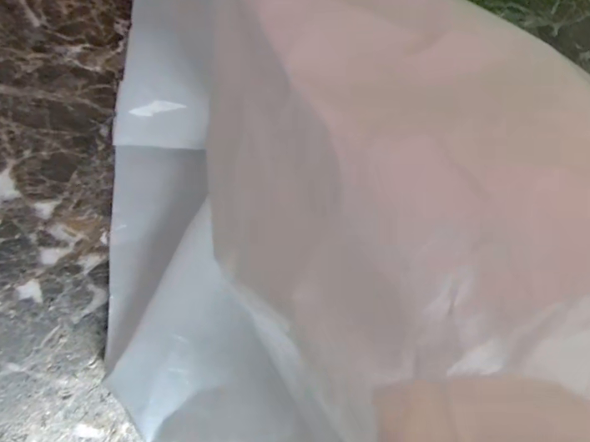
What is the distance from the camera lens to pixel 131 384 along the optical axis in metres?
0.216

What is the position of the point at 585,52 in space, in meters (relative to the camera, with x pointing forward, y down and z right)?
(0.265, -0.083, 0.153)

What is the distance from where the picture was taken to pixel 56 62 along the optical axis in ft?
0.609

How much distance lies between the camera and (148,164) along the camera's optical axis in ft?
0.665

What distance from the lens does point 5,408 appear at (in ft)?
0.682

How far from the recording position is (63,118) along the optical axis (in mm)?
191

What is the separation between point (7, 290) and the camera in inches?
7.82

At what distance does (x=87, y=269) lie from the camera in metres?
0.205

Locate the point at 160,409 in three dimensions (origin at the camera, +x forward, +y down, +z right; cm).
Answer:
(22.3, 5.8, -4.1)

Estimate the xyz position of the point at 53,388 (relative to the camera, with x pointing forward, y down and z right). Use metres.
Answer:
(0.211, 0.046, -0.068)

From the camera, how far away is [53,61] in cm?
18.5

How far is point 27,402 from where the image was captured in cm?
20.9
